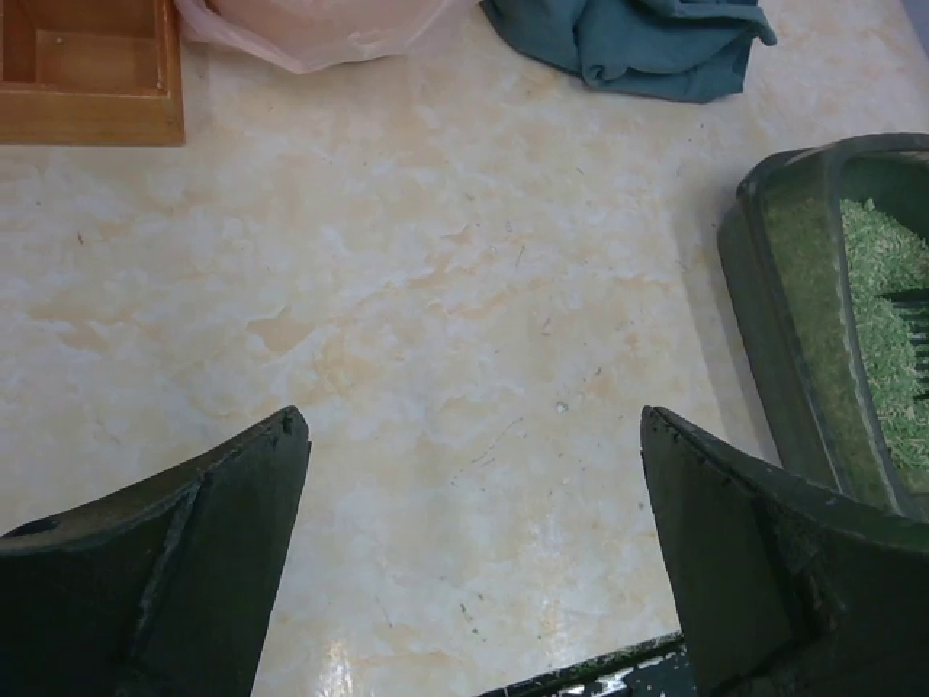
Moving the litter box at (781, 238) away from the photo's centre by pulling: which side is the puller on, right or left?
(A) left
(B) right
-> (B) right
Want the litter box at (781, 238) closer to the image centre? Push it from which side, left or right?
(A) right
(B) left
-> (A) right
